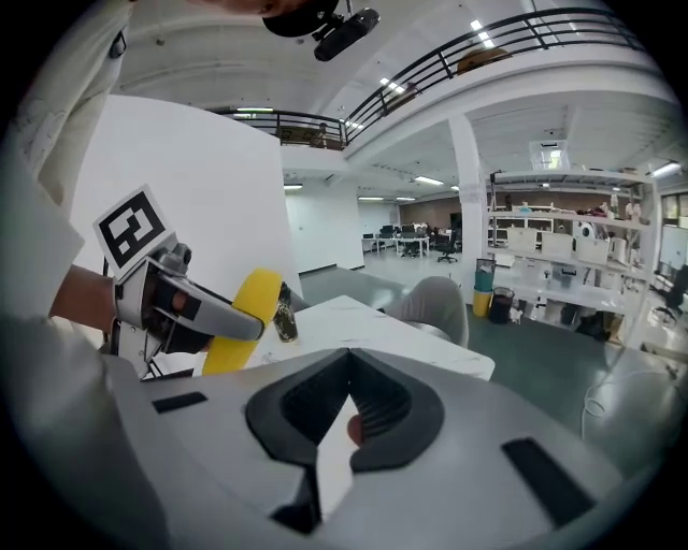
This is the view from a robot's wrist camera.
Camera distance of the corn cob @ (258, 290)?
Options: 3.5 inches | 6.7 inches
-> 6.7 inches
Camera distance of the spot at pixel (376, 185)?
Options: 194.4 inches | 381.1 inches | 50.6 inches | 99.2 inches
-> 194.4 inches
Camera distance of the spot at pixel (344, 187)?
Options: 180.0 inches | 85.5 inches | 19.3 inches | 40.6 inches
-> 180.0 inches
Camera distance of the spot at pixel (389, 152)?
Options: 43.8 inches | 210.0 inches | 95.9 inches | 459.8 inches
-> 95.9 inches
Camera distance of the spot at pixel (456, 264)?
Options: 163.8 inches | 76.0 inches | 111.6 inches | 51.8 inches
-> 163.8 inches
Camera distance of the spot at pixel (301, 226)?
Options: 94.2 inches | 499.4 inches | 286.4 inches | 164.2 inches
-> 164.2 inches
